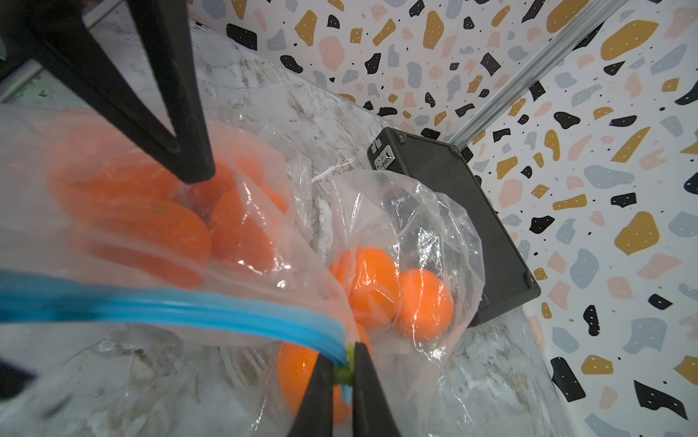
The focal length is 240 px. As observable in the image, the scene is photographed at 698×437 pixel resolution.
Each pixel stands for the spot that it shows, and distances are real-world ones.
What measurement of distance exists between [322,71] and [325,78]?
0.055ft

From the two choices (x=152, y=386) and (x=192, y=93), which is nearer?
(x=192, y=93)

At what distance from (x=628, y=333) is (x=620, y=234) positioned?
139 millimetres

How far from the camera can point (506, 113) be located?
603mm

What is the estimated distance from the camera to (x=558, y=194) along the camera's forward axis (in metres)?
0.475

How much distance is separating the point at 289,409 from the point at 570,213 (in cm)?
54.9

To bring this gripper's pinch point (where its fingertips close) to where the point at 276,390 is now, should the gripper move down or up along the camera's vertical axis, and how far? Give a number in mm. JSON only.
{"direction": "down", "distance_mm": 86}

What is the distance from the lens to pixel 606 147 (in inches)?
16.81

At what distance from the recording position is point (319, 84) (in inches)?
22.21

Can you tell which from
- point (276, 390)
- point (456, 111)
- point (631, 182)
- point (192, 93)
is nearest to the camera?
point (192, 93)

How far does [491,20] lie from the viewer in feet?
1.594

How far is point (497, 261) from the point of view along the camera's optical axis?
368 millimetres

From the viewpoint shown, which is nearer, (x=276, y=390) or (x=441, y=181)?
(x=276, y=390)

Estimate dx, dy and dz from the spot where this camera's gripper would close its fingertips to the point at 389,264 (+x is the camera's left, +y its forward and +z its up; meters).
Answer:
(-0.040, 0.126, 0.011)

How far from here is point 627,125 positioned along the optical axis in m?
0.409

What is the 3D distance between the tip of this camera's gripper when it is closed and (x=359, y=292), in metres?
0.107

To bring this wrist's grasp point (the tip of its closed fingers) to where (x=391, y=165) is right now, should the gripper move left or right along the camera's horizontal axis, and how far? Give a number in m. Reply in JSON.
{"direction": "right", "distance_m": 0.074}

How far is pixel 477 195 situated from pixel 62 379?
0.526 meters

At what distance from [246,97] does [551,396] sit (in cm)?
62.5

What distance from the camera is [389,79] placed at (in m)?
0.566

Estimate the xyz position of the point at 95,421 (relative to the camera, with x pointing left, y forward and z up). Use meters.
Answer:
(0.156, 0.153, -0.119)

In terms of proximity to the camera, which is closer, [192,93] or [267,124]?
[192,93]

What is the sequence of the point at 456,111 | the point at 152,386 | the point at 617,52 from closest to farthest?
the point at 152,386
the point at 617,52
the point at 456,111

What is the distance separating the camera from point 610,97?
1.428 ft

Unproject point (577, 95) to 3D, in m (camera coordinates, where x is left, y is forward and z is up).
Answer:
(-0.459, 0.480, 0.222)

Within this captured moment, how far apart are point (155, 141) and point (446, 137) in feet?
2.397

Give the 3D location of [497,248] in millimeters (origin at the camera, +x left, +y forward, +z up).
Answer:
(-244, 388, -46)
